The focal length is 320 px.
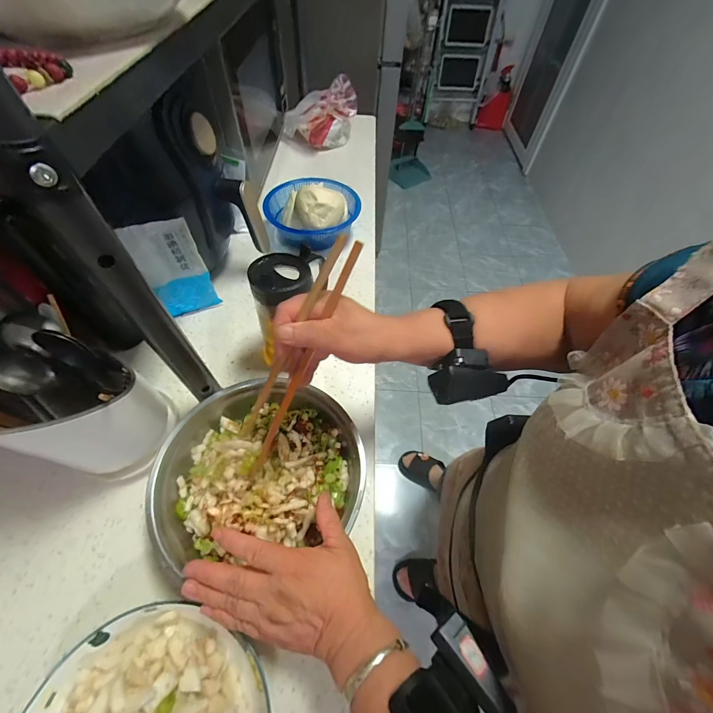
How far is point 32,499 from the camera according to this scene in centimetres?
36.5

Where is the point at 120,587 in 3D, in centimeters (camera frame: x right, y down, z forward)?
(-24.0, 23.6, 32.6)

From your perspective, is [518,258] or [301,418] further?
[518,258]

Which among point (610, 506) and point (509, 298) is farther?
point (509, 298)

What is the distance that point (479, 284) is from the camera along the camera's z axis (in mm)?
1713

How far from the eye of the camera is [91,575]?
1.093 ft

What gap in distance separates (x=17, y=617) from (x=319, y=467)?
1.048ft

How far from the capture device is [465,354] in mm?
288

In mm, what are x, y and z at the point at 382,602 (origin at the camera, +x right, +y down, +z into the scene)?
(75, 709, 921)

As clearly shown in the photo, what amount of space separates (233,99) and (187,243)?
254mm

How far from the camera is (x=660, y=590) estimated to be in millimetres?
157

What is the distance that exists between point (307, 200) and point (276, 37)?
0.537 meters

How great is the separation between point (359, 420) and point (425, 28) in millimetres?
2202

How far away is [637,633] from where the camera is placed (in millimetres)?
157

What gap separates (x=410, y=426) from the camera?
1218mm

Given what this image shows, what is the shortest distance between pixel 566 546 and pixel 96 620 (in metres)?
0.426

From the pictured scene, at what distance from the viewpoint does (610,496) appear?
0.667 ft

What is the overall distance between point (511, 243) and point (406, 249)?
0.628 metres

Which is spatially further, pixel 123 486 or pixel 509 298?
pixel 123 486

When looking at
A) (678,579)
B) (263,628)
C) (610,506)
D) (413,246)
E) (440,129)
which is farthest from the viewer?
(440,129)

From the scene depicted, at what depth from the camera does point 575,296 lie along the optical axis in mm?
299

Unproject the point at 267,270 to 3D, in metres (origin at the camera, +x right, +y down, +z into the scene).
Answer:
(-0.106, -0.103, 0.380)

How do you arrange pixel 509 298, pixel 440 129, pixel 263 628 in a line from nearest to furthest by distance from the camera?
pixel 263 628, pixel 509 298, pixel 440 129
